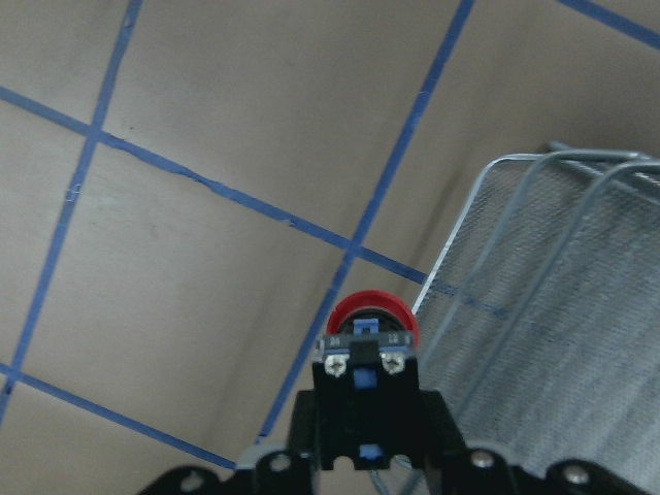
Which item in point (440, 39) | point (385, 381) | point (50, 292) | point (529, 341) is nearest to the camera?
point (385, 381)

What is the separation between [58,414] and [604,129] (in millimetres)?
547

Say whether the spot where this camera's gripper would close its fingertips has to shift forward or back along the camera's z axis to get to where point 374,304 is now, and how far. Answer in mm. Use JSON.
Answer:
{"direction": "forward", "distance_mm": 38}

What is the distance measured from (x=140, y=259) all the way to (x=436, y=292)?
0.259 meters

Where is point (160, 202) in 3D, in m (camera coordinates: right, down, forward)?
(-0.150, -0.036, 0.408)

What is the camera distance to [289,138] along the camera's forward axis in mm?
392

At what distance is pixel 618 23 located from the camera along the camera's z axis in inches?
14.18

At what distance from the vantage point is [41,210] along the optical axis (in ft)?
1.364

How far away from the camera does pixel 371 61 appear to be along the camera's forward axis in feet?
1.234

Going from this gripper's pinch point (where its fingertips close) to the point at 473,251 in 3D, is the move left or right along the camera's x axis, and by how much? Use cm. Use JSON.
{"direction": "right", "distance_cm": 10.4}

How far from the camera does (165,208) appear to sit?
40.9cm

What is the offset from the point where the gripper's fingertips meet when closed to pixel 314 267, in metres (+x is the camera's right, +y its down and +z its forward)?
(-0.030, -0.040, 0.252)

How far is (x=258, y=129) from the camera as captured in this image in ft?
1.285

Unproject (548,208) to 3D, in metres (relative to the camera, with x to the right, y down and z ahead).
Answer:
(0.170, -0.029, 0.383)

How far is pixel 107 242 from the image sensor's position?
418 millimetres

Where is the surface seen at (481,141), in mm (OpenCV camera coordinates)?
(117, -83, 383)

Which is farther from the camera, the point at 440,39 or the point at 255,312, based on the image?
the point at 255,312

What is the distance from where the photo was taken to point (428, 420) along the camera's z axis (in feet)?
0.451

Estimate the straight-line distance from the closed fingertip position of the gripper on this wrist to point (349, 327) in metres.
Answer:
0.035

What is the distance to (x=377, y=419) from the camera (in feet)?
0.475

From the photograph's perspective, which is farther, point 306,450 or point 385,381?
point 385,381

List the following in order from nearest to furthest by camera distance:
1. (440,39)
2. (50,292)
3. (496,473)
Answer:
(496,473) → (440,39) → (50,292)

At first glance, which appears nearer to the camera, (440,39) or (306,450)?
(306,450)

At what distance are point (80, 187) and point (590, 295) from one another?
0.438 meters

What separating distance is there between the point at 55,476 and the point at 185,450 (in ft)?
0.456

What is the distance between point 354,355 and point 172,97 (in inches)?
12.60

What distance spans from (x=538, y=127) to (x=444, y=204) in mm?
94
